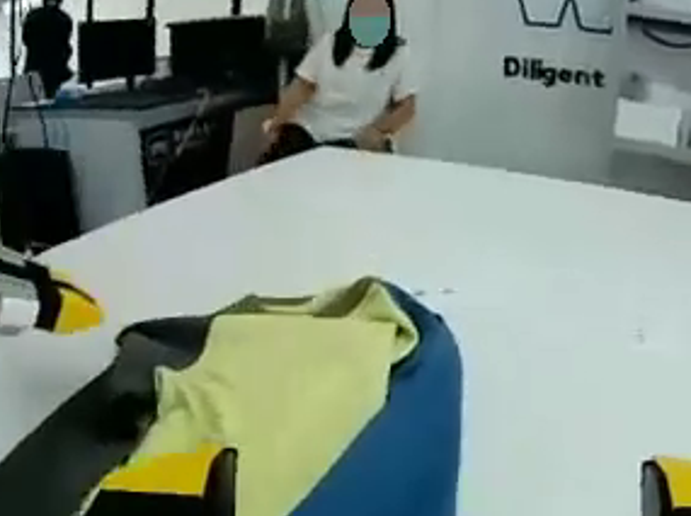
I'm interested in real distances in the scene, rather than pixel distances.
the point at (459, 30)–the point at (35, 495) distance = 2.69 m.
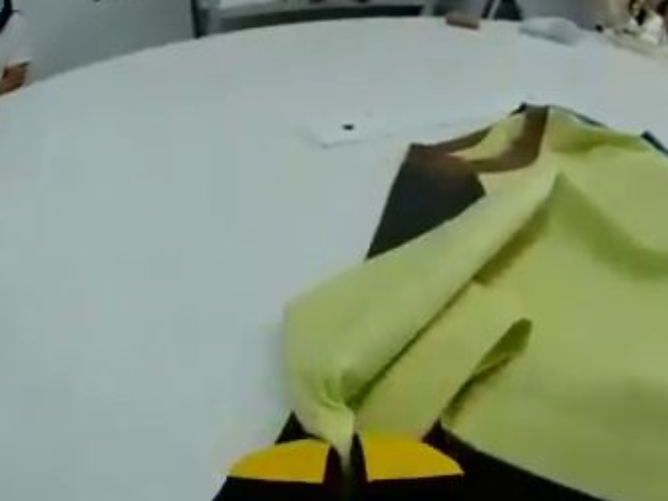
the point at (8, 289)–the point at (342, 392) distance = 0.19 m.
